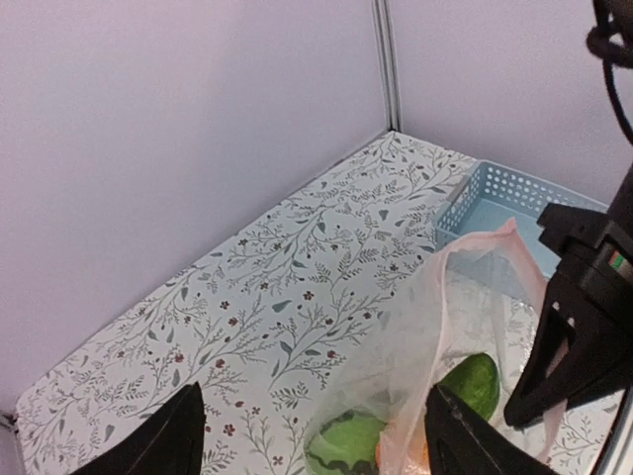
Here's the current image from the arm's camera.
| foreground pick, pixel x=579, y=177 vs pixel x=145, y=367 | Pixel x=145, y=367 |
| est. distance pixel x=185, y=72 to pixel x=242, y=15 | 6 inches |
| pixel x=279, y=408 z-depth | 16 inches |
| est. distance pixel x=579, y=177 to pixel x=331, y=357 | 24 inches |
